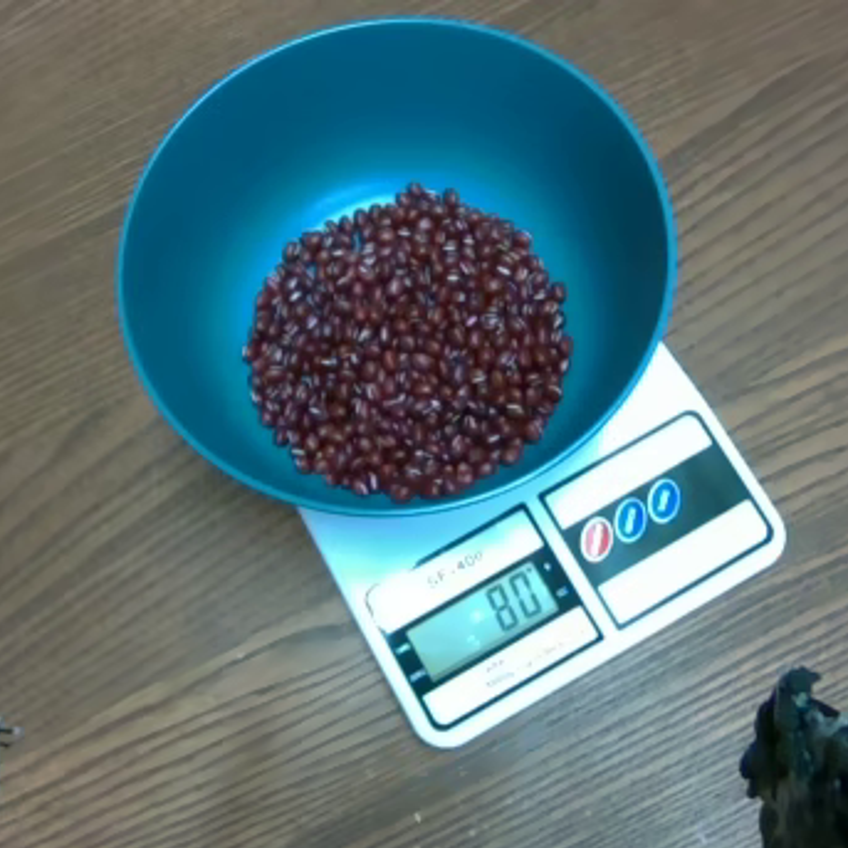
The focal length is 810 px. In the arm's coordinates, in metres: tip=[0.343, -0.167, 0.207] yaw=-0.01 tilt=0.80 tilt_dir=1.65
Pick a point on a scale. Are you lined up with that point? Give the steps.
Scale: at (510, 589)
Where the gripper would land if it went straight down: (427, 729)
Offset right in the image: about 0.030 m
Offset up in the image: about 0.047 m
Image right, in the arm's axes = (cos(yaw), sin(yaw)) = (cos(-0.01), sin(-0.01)) = (1.000, -0.010)
Image up, in the arm's axes = (-sin(yaw), cos(yaw)) = (0.010, 1.000)
Move = offset right * image right + offset up * image up = 0.030 * (1.000, -0.010) + 0.047 * (0.010, 1.000) = (0.030, 0.047) m
Goal = tip + move = (0.343, -0.167) + (0.030, 0.047) = (0.373, -0.120) m
Length of the move = sqrt(0.030^2 + 0.047^2) = 0.056 m
Lined up (within 0.02 m)? 0.056 >= 0.02, so no
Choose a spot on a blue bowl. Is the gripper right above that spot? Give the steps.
Blue bowl: at (389, 102)
Where the gripper would land if it went straight down: (427, 729)
Offset right in the image: about -0.010 m
Offset up in the image: about 0.212 m
Image right, in the arm's axes = (cos(yaw), sin(yaw)) = (cos(-0.01), sin(-0.01)) = (1.000, -0.010)
Image up, in the arm's axes = (-sin(yaw), cos(yaw)) = (0.010, 1.000)
Move = offset right * image right + offset up * image up = -0.010 * (1.000, -0.010) + 0.212 * (0.010, 1.000) = (-0.008, 0.212) m
Goal = tip + move = (0.343, -0.167) + (-0.008, 0.212) = (0.335, 0.045) m
Length of the move = sqrt((-0.008)^2 + 0.212^2) = 0.212 m
Lined up (within 0.02 m)? 0.212 >= 0.02, so no
